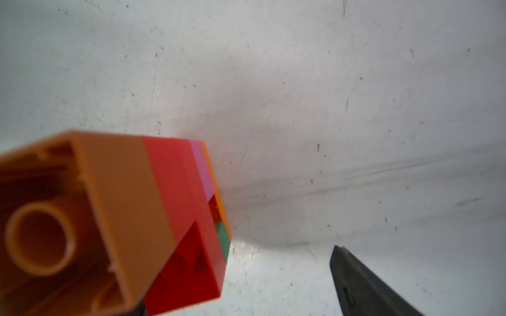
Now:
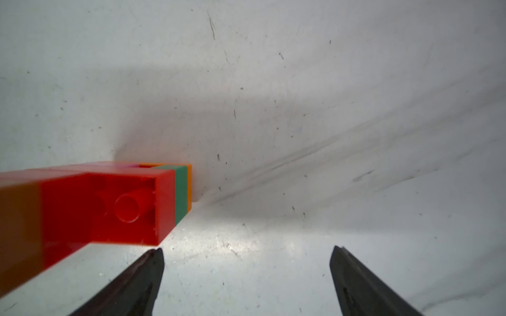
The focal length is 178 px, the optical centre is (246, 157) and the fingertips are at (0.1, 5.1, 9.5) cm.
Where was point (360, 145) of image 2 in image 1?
[473, 168]
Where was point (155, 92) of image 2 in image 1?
[265, 61]
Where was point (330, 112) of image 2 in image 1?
[449, 126]
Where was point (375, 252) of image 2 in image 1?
[460, 286]
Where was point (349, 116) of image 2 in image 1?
[468, 135]
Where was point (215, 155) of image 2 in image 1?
[315, 145]
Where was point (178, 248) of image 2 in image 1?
[251, 236]
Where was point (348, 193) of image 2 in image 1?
[447, 216]
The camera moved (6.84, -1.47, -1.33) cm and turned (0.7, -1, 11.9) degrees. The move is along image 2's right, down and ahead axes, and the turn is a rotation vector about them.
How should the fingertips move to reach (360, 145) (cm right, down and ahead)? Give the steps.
In image 1: (473, 168)
Lens distortion: small
Without the rotation = (473, 168) rotated by (-0.7, 1, -11.9) degrees = (479, 122)
Parallax in x = 479 - 360 = 119 px
Pixels from centre = 479 - 246 = 233 px
Depth = (focal length · move right - pixels from centre · move ahead) / parallax = (178 · 6.84 - 233 · (-1.33)) / 119 = (1217.52 - (-309.89)) / 119 = 1527.41 / 119 = 12.8 cm
Right of the camera = (x - centre x) · depth / focal length = (360 - 246) · 12.8 / 178 = 8.2 cm
Down from the camera = (y - centre y) · depth / focal length = (145 - 157) · 12.8 / 178 = -0.9 cm
Offset = (right, down, depth) - fingertips = (8.2, -0.9, 12.8) - (0.1, 5.1, 9.5) = (8.1, -6.0, 3.3) cm
Between the fingers? no
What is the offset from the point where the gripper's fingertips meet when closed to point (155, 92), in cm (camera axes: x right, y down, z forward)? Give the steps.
In image 1: (265, 61)
Lens distortion: small
Without the rotation = (265, 61) rotated by (-0.7, 1, -11.9) degrees = (248, 62)
Parallax in x = 248 - 155 = 93 px
Pixels from centre = 248 - 246 = 2 px
Depth = (focal length · move right - pixels from centre · move ahead) / parallax = (178 · 6.84 - 2 · (-1.33)) / 93 = (1217.52 - (-2.66)) / 93 = 1220.18 / 93 = 13.1 cm
Right of the camera ≈ -6.7 cm
Down from the camera ≈ -4.5 cm
Offset = (right, down, depth) - fingertips = (-6.7, -4.5, 13.1) - (0.1, 5.1, 9.5) = (-6.8, -9.6, 3.6) cm
Between the fingers? no
